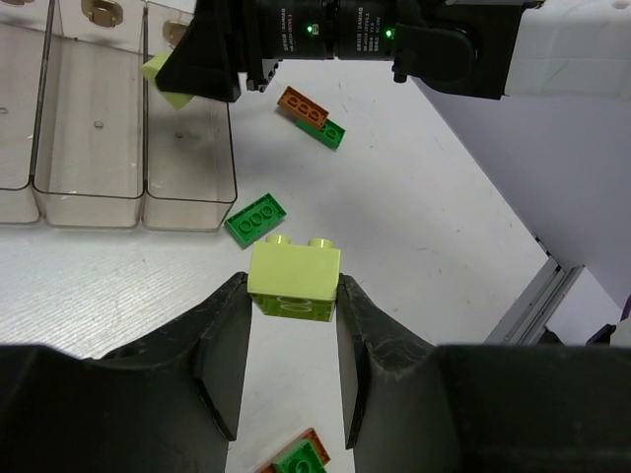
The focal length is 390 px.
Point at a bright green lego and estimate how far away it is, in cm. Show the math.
Pixel: (292, 278)
Opposite edges: (249, 272), (337, 281)
Apparent size = √((337 - 249)² + (281 - 272)²) = 88 px
Physical size ≈ 3.1 cm
Distance = focal length × physical size / apparent size = 390 × 3.1 / 88 = 13.7 cm
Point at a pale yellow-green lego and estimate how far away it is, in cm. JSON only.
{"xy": [150, 69], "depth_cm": 33.9}
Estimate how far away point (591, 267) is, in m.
0.649
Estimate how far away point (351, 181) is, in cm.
50.8
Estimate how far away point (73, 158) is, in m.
0.363
